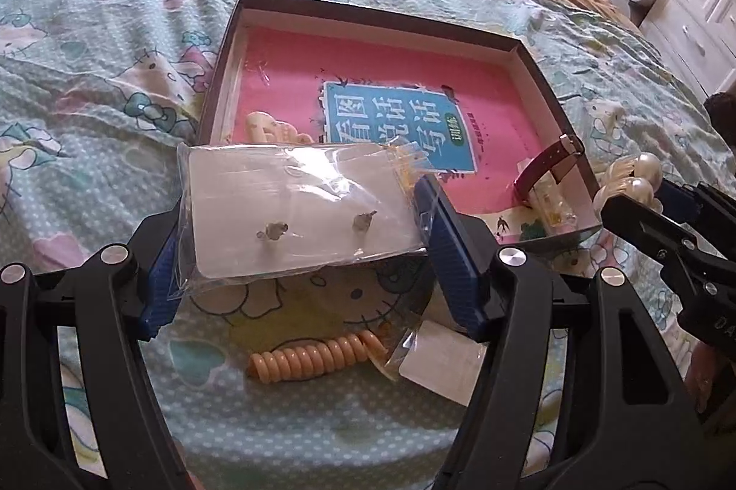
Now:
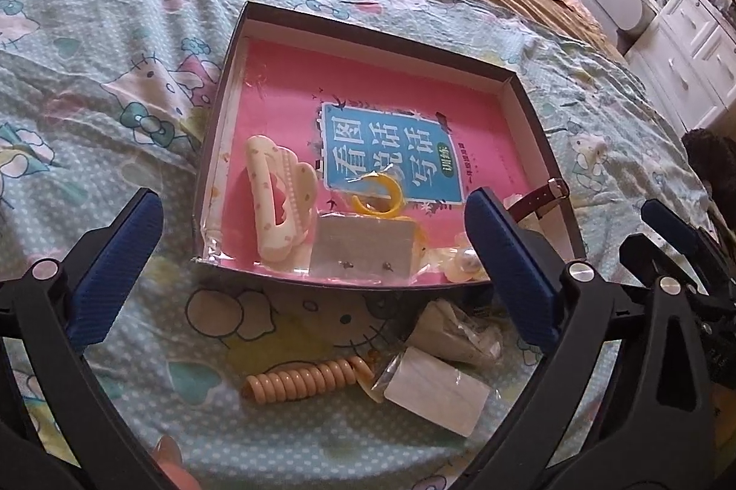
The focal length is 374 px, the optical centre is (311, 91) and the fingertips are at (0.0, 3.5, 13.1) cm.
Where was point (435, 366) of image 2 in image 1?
[454, 340]
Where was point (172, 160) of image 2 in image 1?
[174, 143]
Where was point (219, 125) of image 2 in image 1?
[219, 106]
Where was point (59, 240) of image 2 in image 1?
[64, 224]
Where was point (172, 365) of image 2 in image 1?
[173, 344]
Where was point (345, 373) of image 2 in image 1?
[354, 349]
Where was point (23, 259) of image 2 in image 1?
[29, 243]
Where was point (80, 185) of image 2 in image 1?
[85, 171]
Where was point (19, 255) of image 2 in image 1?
[25, 239]
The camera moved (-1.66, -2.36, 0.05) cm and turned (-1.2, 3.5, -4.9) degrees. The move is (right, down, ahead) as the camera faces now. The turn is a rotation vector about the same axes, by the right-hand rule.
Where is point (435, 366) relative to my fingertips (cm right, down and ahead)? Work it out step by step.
Same point in image 1: (454, 340)
Lens distortion: too large to triangulate
Depth by eye ≈ 16.8 cm
Right of the camera ≈ 7.4 cm
Down from the camera ≈ 16.3 cm
From the fingertips = (right, down, depth) - fingertips = (7.4, 16.3, 16.8) - (0.0, 3.5, 13.1) = (7.4, 12.8, 3.7) cm
Would closing now pinch that exact spot? no
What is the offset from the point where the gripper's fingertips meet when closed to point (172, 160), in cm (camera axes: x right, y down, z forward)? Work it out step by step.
Same point in image 1: (174, 143)
Lens distortion: small
Corrected for the turn = (174, 143) rotated by (1.2, -3.5, 4.9) degrees = (144, 123)
Disparity in y = 123 - 160 = -37 px
Pixels from centre = 123 - 91 = 32 px
Depth = (focal length · move down - pixels from centre · move ahead) / disparity = (374 · (-2.36) - 32 · 0.05) / (-37) = (-882.64 - 1.6) / (-37) = -884.24 / (-37) = 23.9 cm
Right of the camera ≈ -9.4 cm
Down from the camera ≈ 4.7 cm
From the fingertips = (right, down, depth) - fingertips = (-9.4, 4.7, 23.9) - (0.0, 3.5, 13.1) = (-9.4, 1.2, 10.8) cm
Would closing now pinch that exact spot? no
